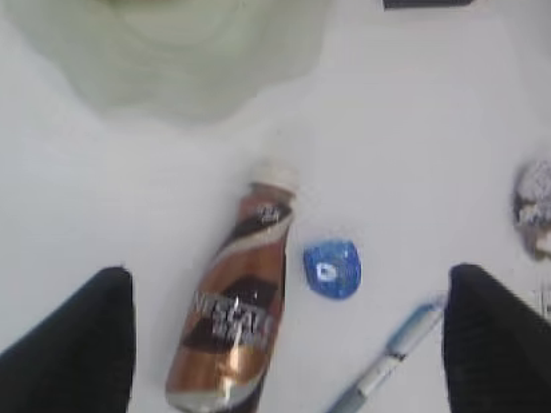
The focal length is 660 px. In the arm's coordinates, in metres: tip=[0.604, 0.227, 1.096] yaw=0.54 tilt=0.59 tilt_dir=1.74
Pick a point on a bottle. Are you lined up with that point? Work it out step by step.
Bottle: at (217, 374)
Spot straight below the gripper: (166, 270)
Error right in the image ≈ 0.027 m
Error up in the image ≈ -0.057 m
Image right, in the arm's axes = (cos(yaw), sin(yaw)) = (cos(0.54), sin(0.54)) = (0.858, 0.514)
Image up, in the arm's axes = (-sin(yaw), cos(yaw)) = (-0.514, 0.858)
Move = error right · image right + error up · image up = 0.027 · (0.858, 0.514) + (-0.057) · (-0.514, 0.858) = (0.052, -0.035) m
New position = tip + move = (0.604, 0.227) + (0.052, -0.035) = (0.656, 0.192) m
Length of the move = √(0.052² + (-0.035)²) = 0.063 m
Lined up (within 0.02 m)? 0.063 ≥ 0.02, so no
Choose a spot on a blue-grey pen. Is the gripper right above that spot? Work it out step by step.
Blue-grey pen: at (425, 318)
Spot straight below the gripper: (166, 270)
Error right in the image ≈ 0.180 m
Error up in the image ≈ -0.032 m
Image right, in the arm's axes = (cos(yaw), sin(yaw)) = (cos(0.54), sin(0.54)) = (0.858, 0.514)
Image up, in the arm's axes = (-sin(yaw), cos(yaw)) = (-0.514, 0.858)
Move = error right · image right + error up · image up = 0.180 · (0.858, 0.514) + (-0.032) · (-0.514, 0.858) = (0.171, 0.065) m
New position = tip + move = (0.604, 0.227) + (0.171, 0.065) = (0.775, 0.292) m
Length of the move = √(0.171² + 0.065²) = 0.183 m
Lined up (within 0.02 m)? 0.183 ≥ 0.02, so no
